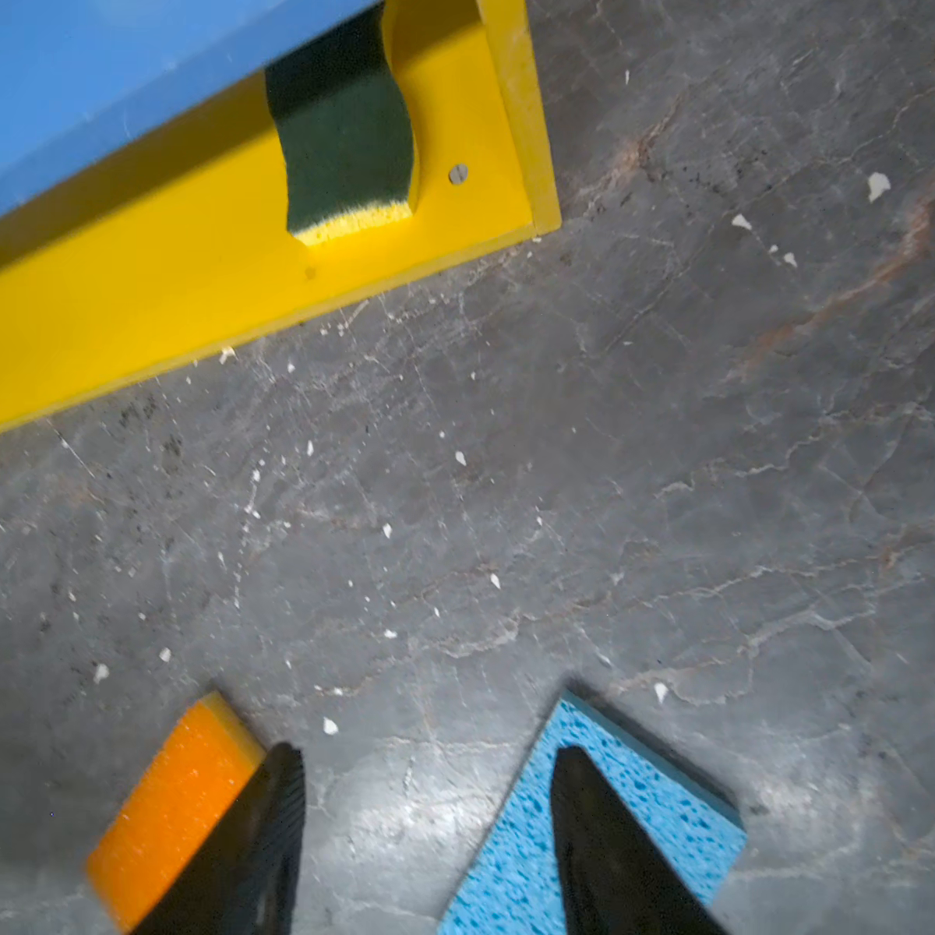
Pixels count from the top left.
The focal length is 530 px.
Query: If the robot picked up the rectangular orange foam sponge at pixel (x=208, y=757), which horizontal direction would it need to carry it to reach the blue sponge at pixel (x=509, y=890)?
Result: right
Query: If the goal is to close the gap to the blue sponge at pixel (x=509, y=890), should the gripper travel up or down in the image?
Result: down
